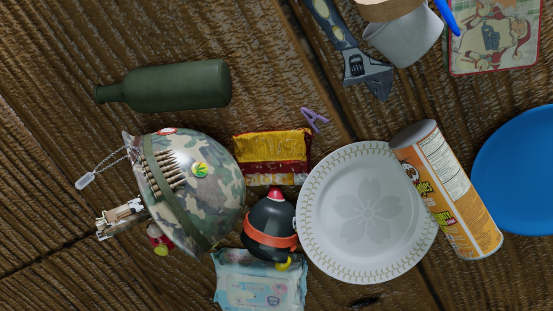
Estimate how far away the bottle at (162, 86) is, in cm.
60.2
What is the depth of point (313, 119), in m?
0.62
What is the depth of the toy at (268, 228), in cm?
66.6
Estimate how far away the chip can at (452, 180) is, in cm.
60.6
